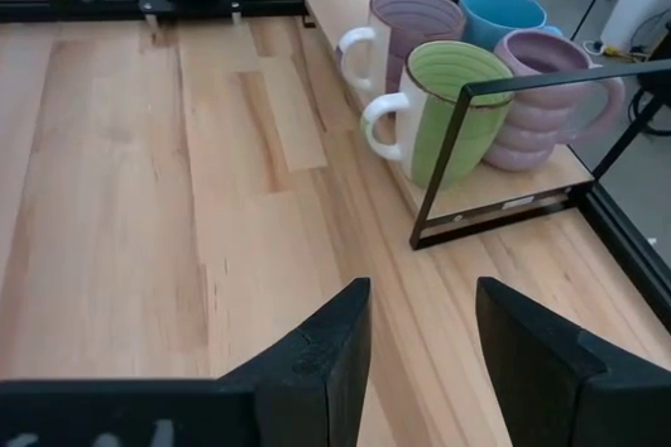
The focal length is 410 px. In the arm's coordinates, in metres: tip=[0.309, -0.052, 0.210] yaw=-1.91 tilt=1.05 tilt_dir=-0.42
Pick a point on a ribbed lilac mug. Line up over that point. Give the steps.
Ribbed lilac mug: pixel (413, 18)
Spot straight below the gripper: below the image
Error right in the image ≈ 0.019 m
Error up in the image ≈ 0.315 m
Image right, in the arm's axes = (cos(yaw), sin(yaw)) = (cos(-1.91), sin(-1.91)) = (-0.333, -0.943)
Image up, in the arm's axes = (-sin(yaw), cos(yaw)) = (0.943, -0.333)
Move = error right * image right + error up * image up = 0.019 * (-0.333, -0.943) + 0.315 * (0.943, -0.333) = (0.291, -0.123) m
New position = tip + move = (0.309, -0.052) + (0.291, -0.123) = (0.600, -0.175) m
Distance to move = sqrt(0.291^2 + (-0.123)^2) = 0.316 m
Lined up already (within 0.02 m)? 0.316 >= 0.02, so no
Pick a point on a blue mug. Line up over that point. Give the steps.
Blue mug: pixel (501, 11)
Spot straight below the gripper: below the image
Error right in the image ≈ 0.113 m
Error up in the image ≈ 0.375 m
Image right, in the arm's axes = (cos(yaw), sin(yaw)) = (cos(-1.91), sin(-1.91)) = (-0.333, -0.943)
Image up, in the arm's axes = (-sin(yaw), cos(yaw)) = (0.943, -0.333)
Move = error right * image right + error up * image up = 0.113 * (-0.333, -0.943) + 0.375 * (0.943, -0.333) = (0.316, -0.231) m
New position = tip + move = (0.309, -0.052) + (0.316, -0.231) = (0.625, -0.283) m
Distance to move = sqrt(0.316^2 + (-0.231)^2) = 0.391 m
Lined up already (within 0.02 m)? 0.391 >= 0.02, so no
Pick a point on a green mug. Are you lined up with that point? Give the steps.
Green mug: pixel (447, 63)
Spot straight below the gripper: below the image
Error right in the image ≈ 0.046 m
Error up in the image ≈ 0.255 m
Image right, in the arm's axes = (cos(yaw), sin(yaw)) = (cos(-1.91), sin(-1.91)) = (-0.333, -0.943)
Image up, in the arm's axes = (-sin(yaw), cos(yaw)) = (0.943, -0.333)
Move = error right * image right + error up * image up = 0.046 * (-0.333, -0.943) + 0.255 * (0.943, -0.333) = (0.225, -0.128) m
New position = tip + move = (0.309, -0.052) + (0.225, -0.128) = (0.534, -0.180) m
Distance to move = sqrt(0.225^2 + (-0.128)^2) = 0.259 m
Lined up (within 0.02 m)? 0.259 >= 0.02, so no
